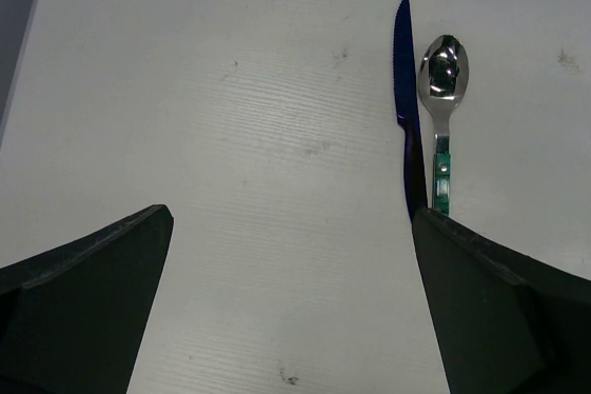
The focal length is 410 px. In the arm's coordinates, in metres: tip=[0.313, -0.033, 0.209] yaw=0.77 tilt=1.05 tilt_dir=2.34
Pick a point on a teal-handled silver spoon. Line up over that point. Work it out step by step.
Teal-handled silver spoon: at (445, 72)
Spot straight below the gripper: (300, 228)
Error right in the picture ~ 0.116 m
Error up in the picture ~ 0.124 m
Picture right, in the arm's axes = (cos(yaw), sin(yaw)) = (cos(0.77), sin(0.77)) = (0.718, 0.696)
Picture up, in the arm's axes = (-sin(yaw), cos(yaw)) = (-0.696, 0.718)
Move = error right * picture right + error up * picture up = 0.116 * (0.718, 0.696) + 0.124 * (-0.696, 0.718) = (-0.003, 0.170) m
Goal = tip + move = (0.313, -0.033) + (-0.003, 0.170) = (0.310, 0.137) m
Distance to move = sqrt((-0.003)**2 + 0.170**2) = 0.170 m
Lined up to begin with (within 0.02 m)? 0.170 >= 0.02, so no
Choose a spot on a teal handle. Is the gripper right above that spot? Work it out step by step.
Teal handle: at (442, 159)
Spot straight below the gripper: (300, 228)
Error right in the picture ~ 0.117 m
Error up in the picture ~ 0.056 m
Picture right, in the arm's axes = (cos(yaw), sin(yaw)) = (cos(0.77), sin(0.77)) = (0.718, 0.696)
Picture up, in the arm's axes = (-sin(yaw), cos(yaw)) = (-0.696, 0.718)
Move = error right * picture right + error up * picture up = 0.117 * (0.718, 0.696) + 0.056 * (-0.696, 0.718) = (0.045, 0.122) m
Goal = tip + move = (0.313, -0.033) + (0.045, 0.122) = (0.358, 0.089) m
Distance to move = sqrt(0.045**2 + 0.122**2) = 0.130 m
Lined up (within 0.02 m)? 0.130 >= 0.02, so no
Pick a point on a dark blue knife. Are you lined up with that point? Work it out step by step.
Dark blue knife: at (402, 40)
Spot straight below the gripper: (300, 228)
Error right in the picture ~ 0.088 m
Error up in the picture ~ 0.161 m
Picture right, in the arm's axes = (cos(yaw), sin(yaw)) = (cos(0.77), sin(0.77)) = (0.718, 0.696)
Picture up, in the arm's axes = (-sin(yaw), cos(yaw)) = (-0.696, 0.718)
Move = error right * picture right + error up * picture up = 0.088 * (0.718, 0.696) + 0.161 * (-0.696, 0.718) = (-0.049, 0.177) m
Goal = tip + move = (0.313, -0.033) + (-0.049, 0.177) = (0.264, 0.144) m
Distance to move = sqrt((-0.049)**2 + 0.177**2) = 0.184 m
Lined up (within 0.02 m)? 0.184 >= 0.02, so no
